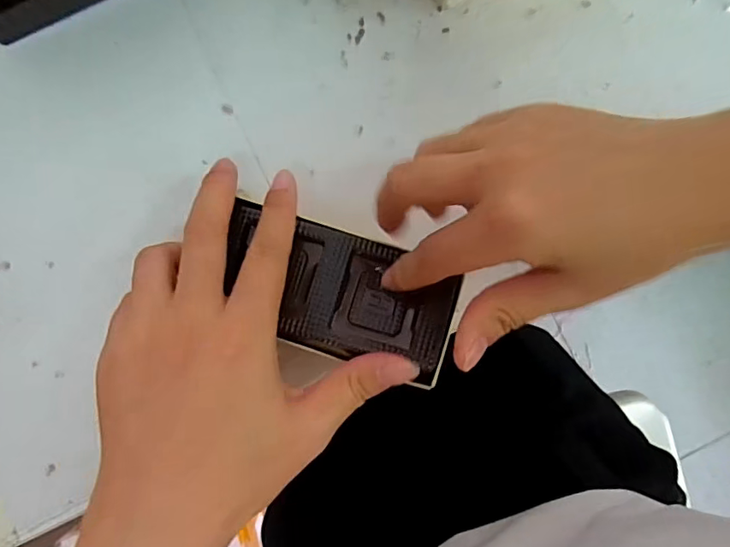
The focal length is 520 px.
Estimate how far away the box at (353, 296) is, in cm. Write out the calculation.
Opposite edges: (226, 255), (449, 331)
Physical size ≈ 10.4 cm
Size in the image = √((449 − 226)² + (331 − 255)²) = 236 px
Depth = focal length × physical size ÷ size in the image = 520 × 10.4 ÷ 236 = 22.9 cm
